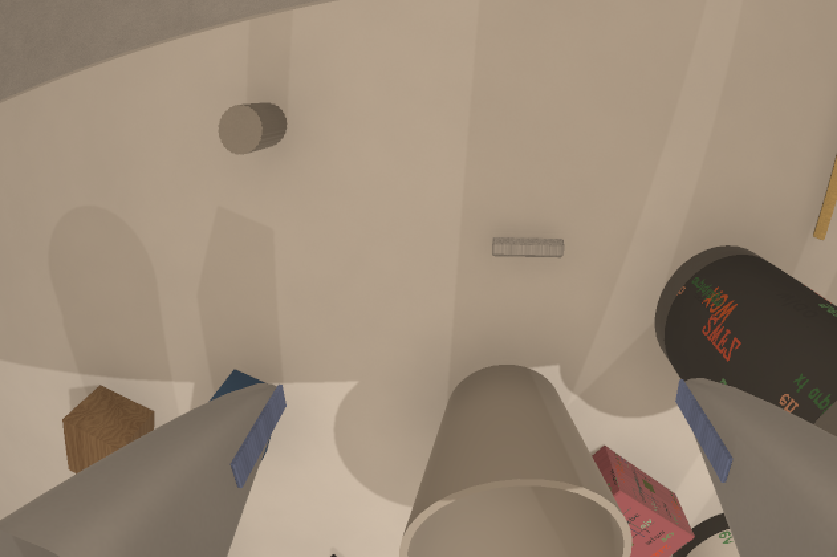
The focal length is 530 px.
Question: Say whether the arm needs to shift left or right to align with the spot at [9, 403].
Answer: left

Question: Does the bottle seen at [829, 378] lie on the left-hand or right-hand side of the gripper?
Answer: right

Question: From the tips of the fingers, how far forward along the approach axis is the bottle seen at [829, 378] in cm? Just the number.
Answer: 2.3

